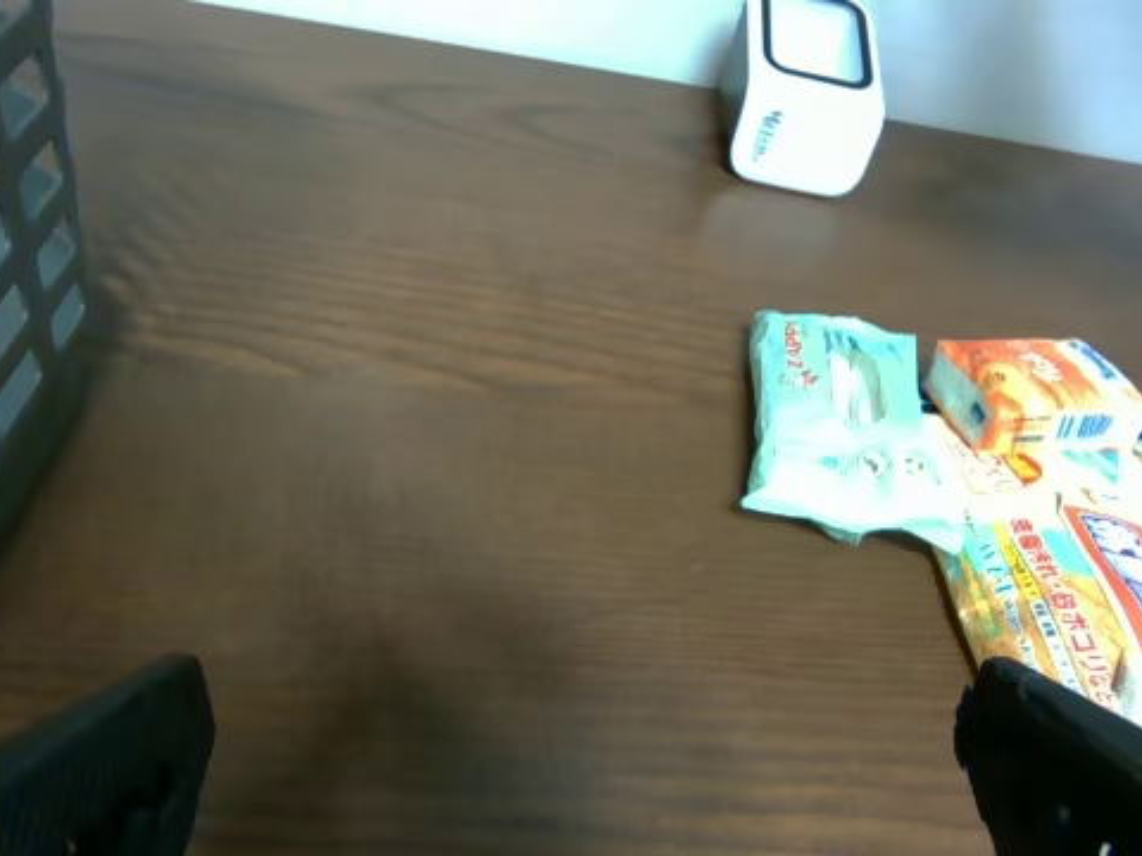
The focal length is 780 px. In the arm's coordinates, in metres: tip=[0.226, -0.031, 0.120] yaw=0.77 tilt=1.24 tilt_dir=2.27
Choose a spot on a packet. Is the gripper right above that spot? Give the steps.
Packet: at (848, 474)
Going straight down, the gripper lands: below the image
Gap right in the image: about 0.127 m
Gap up in the image: about 0.151 m
Image right, in the arm's axes = (cos(yaw), sin(yaw)) = (cos(0.77), sin(0.77)) = (0.718, 0.696)
Image up, in the arm's axes = (-sin(yaw), cos(yaw)) = (-0.696, 0.718)
Move = gap right * image right + gap up * image up = 0.127 * (0.718, 0.696) + 0.151 * (-0.696, 0.718) = (-0.014, 0.197) m
New position = tip + move = (0.226, -0.031) + (-0.014, 0.197) = (0.212, 0.166) m
Distance to move = sqrt((-0.014)^2 + 0.197^2) = 0.197 m
Lined up (within 0.02 m)? 0.197 >= 0.02, so no
